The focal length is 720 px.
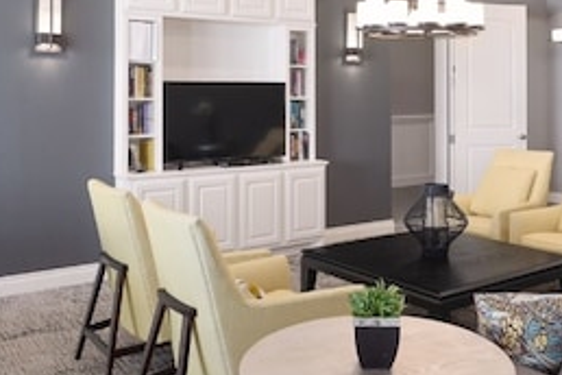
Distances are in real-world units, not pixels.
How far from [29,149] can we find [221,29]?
186 centimetres

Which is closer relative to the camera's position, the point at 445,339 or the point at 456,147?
the point at 445,339

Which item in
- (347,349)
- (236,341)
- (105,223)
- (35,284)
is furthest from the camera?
(35,284)

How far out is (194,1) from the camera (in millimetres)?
5522

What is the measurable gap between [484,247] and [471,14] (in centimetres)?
136

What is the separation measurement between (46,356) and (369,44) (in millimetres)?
4056

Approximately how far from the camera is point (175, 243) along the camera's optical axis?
2816mm

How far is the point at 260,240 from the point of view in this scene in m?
5.96

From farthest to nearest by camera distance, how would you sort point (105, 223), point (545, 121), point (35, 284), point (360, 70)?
point (545, 121) → point (360, 70) → point (35, 284) → point (105, 223)

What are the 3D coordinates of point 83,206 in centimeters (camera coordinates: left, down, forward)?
(143, 12, 543)

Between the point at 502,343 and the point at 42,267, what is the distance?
396 cm

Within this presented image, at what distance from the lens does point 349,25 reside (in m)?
6.52

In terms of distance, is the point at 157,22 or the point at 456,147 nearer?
the point at 157,22

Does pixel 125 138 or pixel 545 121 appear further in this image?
pixel 545 121

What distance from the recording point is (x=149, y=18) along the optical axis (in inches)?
212

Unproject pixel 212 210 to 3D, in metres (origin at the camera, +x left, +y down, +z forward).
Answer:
(0.52, 0.16, 5.67)

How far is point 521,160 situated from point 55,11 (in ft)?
12.0

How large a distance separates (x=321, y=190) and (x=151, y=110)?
5.38 feet

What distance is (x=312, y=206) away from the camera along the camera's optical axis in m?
6.21

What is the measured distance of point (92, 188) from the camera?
3.75 metres

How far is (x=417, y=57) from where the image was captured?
34.1ft

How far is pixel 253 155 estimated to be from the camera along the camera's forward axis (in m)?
6.02

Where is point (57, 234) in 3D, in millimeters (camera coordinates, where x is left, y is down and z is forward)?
(1591, 320, 5366)
